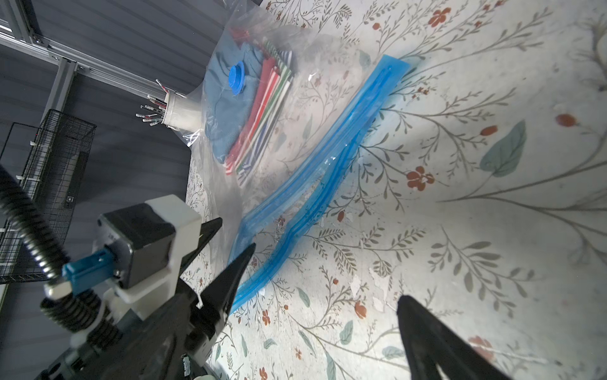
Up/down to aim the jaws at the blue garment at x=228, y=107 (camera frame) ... Up.
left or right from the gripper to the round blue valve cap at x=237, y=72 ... Left.
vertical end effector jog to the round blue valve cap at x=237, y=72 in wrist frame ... Up by 89 mm.
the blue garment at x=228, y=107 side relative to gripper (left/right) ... Left.
